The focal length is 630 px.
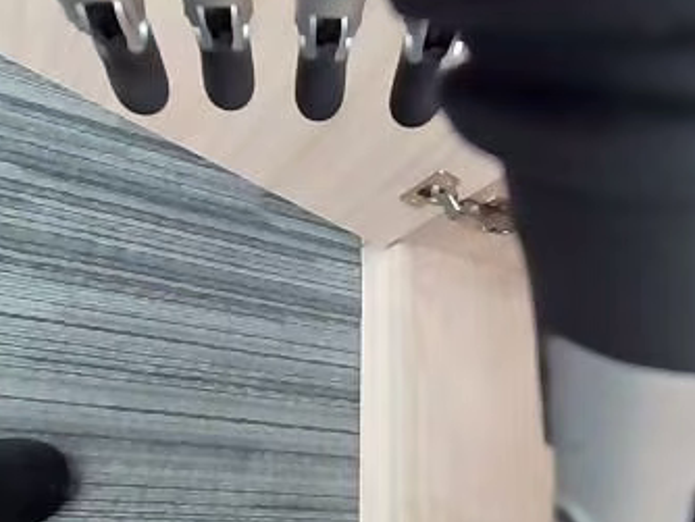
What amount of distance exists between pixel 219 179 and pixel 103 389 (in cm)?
22.1

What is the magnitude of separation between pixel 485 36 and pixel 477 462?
52.9 cm

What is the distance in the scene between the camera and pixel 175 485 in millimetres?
498

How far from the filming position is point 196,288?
554 mm

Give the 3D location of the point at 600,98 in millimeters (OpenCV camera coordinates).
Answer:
(17, -11, 42)

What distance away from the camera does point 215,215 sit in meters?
0.582

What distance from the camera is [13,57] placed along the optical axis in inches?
18.12

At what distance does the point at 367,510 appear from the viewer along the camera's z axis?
1.853 feet

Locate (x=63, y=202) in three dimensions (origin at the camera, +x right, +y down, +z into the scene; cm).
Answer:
(-24.0, -5.0, 51.6)

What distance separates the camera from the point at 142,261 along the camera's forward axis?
1.758ft

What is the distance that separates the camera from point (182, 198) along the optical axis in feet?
1.873

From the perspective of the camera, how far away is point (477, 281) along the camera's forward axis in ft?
1.945

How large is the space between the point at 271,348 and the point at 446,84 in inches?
20.97

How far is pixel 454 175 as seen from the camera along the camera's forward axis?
0.479 meters

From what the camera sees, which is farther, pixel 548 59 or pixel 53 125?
pixel 53 125

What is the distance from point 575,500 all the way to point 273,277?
54.8 cm

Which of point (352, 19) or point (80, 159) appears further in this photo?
point (80, 159)

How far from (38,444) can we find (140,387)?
0.276ft

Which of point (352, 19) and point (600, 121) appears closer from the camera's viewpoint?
point (600, 121)

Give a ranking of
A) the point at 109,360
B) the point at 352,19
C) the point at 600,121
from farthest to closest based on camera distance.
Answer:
the point at 109,360 > the point at 352,19 > the point at 600,121

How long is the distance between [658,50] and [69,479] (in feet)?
1.678

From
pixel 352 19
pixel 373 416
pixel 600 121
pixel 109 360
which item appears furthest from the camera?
pixel 373 416

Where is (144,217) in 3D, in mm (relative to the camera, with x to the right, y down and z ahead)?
(-181, -40, 548)
